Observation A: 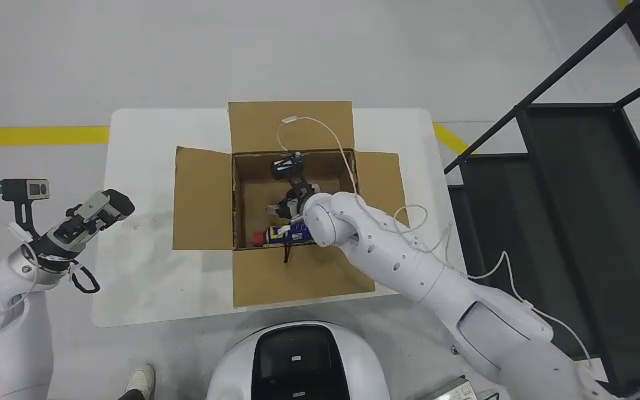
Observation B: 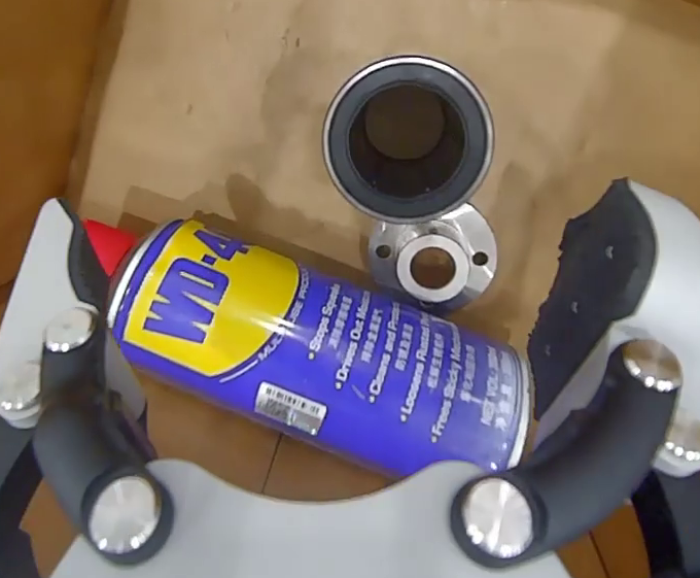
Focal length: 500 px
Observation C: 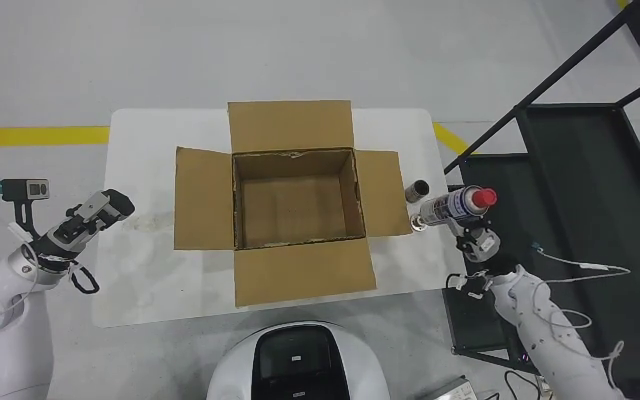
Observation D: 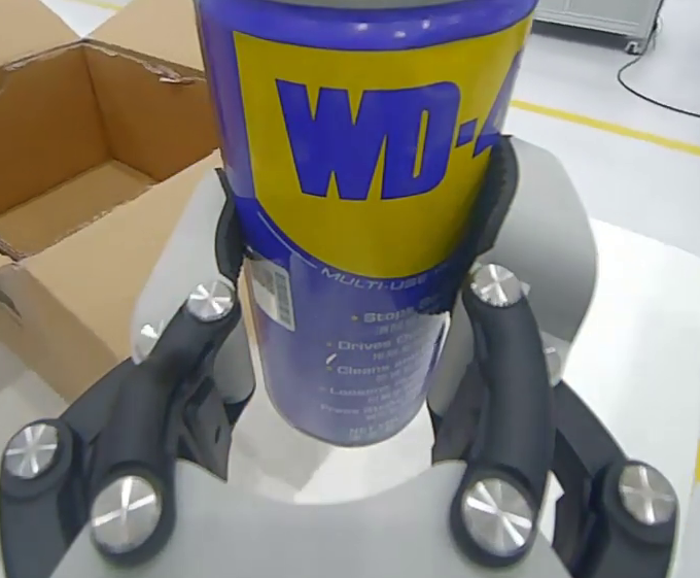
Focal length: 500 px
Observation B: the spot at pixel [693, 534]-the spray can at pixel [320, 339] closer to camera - the spot at pixel [693, 534]
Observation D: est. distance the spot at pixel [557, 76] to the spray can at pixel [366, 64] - 290.6 cm
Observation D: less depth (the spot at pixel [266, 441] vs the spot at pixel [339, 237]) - the spot at pixel [339, 237]
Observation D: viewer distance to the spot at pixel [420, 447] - 36.6 cm
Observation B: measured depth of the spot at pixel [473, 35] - 18.7 cm
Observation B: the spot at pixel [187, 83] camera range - 20.8 cm
